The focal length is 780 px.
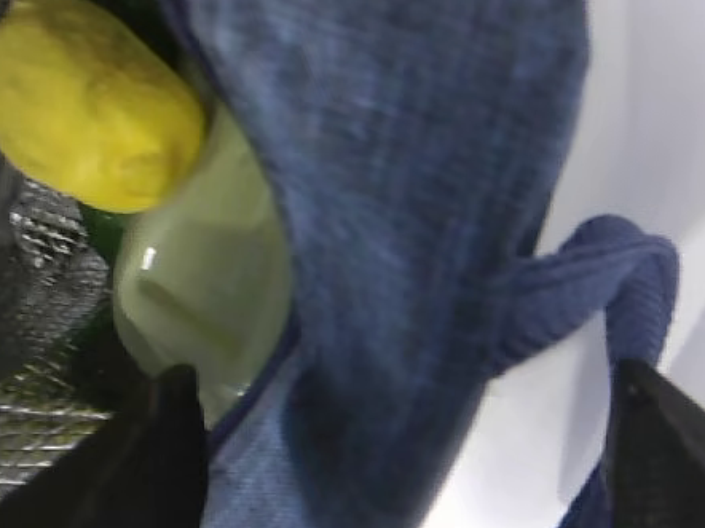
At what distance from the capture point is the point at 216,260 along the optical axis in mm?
204

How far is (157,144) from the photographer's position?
202 millimetres

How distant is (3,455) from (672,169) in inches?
7.45

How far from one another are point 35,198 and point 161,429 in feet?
0.65

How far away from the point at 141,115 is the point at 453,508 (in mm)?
149

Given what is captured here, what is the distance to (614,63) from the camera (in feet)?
0.70

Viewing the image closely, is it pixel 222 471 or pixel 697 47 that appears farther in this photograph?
pixel 697 47

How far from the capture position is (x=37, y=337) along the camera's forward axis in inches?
9.66

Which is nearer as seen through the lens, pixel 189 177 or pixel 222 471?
pixel 222 471

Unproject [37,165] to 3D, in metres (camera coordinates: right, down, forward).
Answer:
(-0.079, -0.025, 0.205)

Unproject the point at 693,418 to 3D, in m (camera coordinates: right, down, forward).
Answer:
(0.042, 0.019, 0.096)

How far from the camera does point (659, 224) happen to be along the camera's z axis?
204 millimetres

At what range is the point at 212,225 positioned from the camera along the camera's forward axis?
20.5 cm

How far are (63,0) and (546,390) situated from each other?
0.17 m

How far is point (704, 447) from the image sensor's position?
89 mm

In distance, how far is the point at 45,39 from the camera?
0.20m

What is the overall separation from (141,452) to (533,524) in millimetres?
162

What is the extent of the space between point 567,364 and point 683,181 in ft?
0.20

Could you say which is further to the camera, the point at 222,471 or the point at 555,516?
the point at 555,516

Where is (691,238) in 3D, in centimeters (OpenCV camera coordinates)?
(8.8, -0.7, 19.9)

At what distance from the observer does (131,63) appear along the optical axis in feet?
0.67
